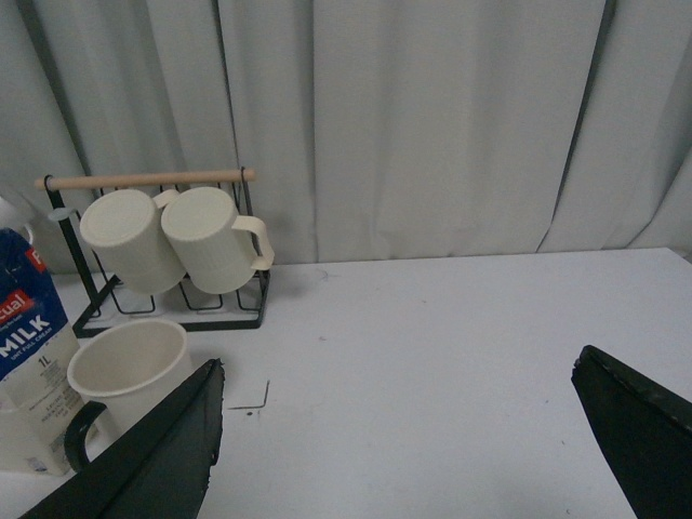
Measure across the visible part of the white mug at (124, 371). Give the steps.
Physical span ≈ 9.0 cm
Edge pixels: (91, 400), (179, 325)
Span in pixels = √((179 − 91)² + (400 − 325)²) = 116 px
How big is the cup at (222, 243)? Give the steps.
Physical span ≈ 11.7 cm
Edge pixels: (191, 189), (245, 282)
Span in pixels = √((245 − 191)² + (282 − 189)²) = 108 px
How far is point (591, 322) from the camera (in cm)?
52.2
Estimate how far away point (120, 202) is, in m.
0.436
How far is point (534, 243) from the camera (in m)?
0.650
